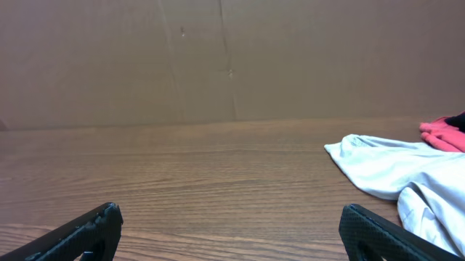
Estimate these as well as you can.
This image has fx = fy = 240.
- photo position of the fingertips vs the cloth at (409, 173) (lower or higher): lower
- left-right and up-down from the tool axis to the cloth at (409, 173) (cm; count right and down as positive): +26.2, +13.1
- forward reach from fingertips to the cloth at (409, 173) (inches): 8.5
